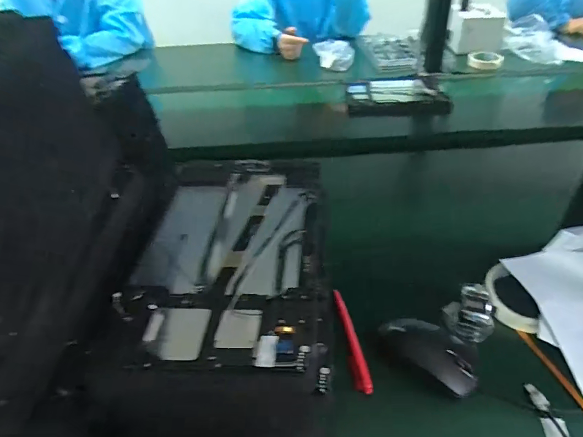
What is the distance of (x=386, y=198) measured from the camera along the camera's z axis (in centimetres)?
94.0

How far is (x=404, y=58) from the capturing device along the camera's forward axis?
1048mm

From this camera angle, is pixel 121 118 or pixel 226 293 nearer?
pixel 226 293

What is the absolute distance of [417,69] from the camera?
100.8 centimetres

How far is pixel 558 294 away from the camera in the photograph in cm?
42.3

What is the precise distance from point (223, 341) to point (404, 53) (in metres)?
1.04

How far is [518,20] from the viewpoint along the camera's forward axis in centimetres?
127.2

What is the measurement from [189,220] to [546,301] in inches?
15.81

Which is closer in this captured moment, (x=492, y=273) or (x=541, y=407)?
(x=541, y=407)

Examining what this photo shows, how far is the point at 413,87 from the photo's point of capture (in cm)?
94.7

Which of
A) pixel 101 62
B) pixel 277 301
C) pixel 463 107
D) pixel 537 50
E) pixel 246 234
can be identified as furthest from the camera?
pixel 463 107

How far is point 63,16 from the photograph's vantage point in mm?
1298

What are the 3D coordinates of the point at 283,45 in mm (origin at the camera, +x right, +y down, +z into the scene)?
(-23, -517, 1156)

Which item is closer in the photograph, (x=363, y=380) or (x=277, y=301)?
(x=277, y=301)

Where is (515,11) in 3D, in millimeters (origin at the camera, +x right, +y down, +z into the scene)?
(780, -720, 1268)

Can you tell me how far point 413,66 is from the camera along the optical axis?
1.02m

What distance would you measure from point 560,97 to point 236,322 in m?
1.70

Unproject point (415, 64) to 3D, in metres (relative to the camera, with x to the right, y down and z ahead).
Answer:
(0.340, -0.421, 1.019)

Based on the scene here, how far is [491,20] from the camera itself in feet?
3.44

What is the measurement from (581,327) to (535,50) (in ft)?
3.18

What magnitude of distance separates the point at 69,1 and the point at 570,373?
62.69 inches

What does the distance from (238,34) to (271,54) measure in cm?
13.8

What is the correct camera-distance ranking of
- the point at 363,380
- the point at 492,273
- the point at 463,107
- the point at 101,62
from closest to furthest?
the point at 363,380 < the point at 492,273 < the point at 101,62 < the point at 463,107
